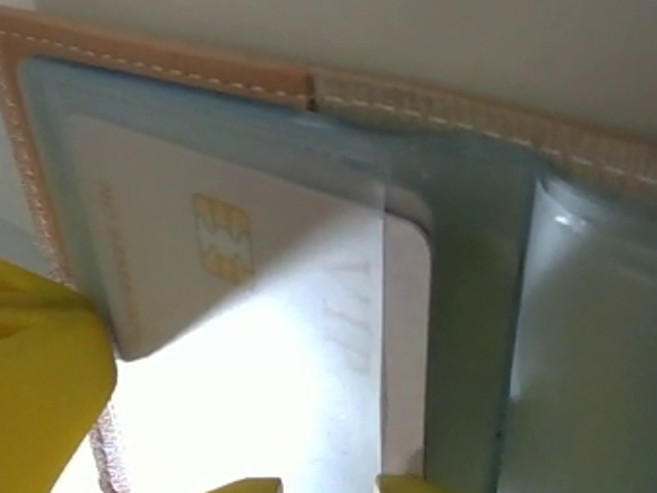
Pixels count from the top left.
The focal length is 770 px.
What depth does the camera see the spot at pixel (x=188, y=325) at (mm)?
104 mm
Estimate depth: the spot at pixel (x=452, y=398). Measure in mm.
83 mm
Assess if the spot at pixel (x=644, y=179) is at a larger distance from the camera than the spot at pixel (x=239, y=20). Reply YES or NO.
NO
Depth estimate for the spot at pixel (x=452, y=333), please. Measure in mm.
78 mm
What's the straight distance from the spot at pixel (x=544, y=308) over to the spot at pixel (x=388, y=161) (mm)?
20 mm
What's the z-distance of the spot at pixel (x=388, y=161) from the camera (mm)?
73 mm
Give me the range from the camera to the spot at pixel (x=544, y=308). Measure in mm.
72 mm
